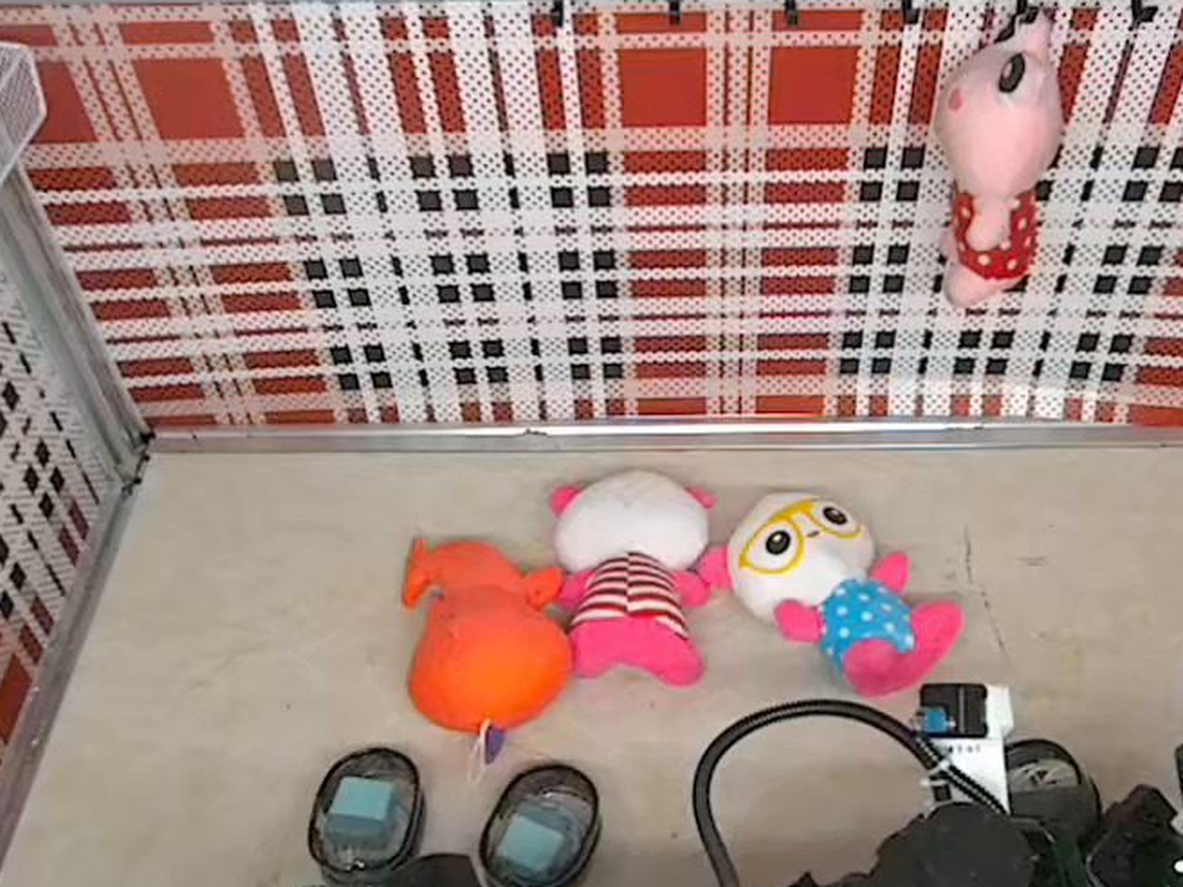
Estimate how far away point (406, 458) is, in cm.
125.5
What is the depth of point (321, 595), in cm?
111.7
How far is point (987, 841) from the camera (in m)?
0.643
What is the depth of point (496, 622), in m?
1.003
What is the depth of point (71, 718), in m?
1.067
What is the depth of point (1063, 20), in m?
0.972
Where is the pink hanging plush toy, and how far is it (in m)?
(996, 116), 0.919 m
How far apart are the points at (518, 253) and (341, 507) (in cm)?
28.3
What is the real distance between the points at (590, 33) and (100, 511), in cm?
65.7
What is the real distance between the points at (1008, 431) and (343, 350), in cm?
64.1
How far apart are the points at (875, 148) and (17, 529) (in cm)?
77.5
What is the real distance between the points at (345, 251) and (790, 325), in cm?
39.9
